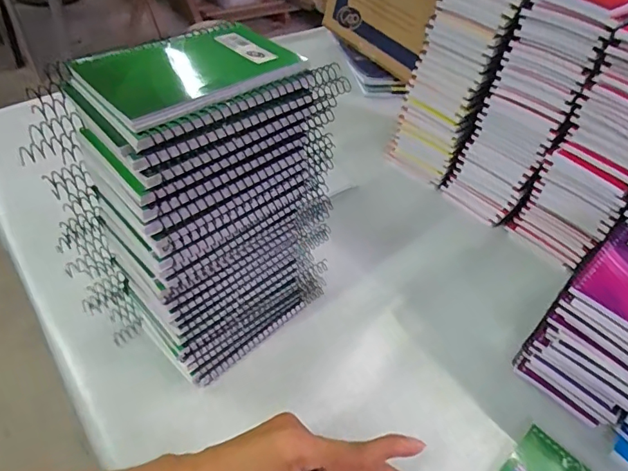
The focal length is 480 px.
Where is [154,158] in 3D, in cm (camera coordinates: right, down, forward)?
(-8.8, -4.3, 26.3)

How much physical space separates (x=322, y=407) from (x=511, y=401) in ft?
0.588

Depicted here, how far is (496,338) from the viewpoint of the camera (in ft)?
1.662

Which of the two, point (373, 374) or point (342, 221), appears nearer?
point (373, 374)

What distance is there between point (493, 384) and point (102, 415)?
1.168 ft

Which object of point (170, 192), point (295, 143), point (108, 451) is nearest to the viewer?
point (170, 192)

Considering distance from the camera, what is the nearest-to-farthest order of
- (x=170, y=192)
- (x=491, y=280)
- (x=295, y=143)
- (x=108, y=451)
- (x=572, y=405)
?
(x=170, y=192)
(x=295, y=143)
(x=108, y=451)
(x=572, y=405)
(x=491, y=280)

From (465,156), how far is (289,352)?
0.345 metres

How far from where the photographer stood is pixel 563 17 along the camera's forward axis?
1.547 ft

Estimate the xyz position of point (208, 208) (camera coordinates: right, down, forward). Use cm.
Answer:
(-6.9, -1.8, 31.1)

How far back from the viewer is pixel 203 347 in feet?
1.380

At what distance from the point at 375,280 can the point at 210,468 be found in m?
0.287

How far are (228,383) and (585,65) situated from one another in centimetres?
47.0

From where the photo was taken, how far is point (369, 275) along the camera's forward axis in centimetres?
55.2

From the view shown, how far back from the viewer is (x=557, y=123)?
513 mm

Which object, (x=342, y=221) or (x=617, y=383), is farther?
(x=342, y=221)

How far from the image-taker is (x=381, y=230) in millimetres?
604

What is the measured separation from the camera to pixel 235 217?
338 mm

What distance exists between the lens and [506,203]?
1.990 ft

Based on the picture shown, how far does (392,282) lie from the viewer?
1.808 feet

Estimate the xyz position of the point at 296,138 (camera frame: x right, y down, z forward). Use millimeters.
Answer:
(-12, -70, 339)

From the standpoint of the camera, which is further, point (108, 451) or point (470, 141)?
point (470, 141)

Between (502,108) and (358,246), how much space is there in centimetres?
23.4
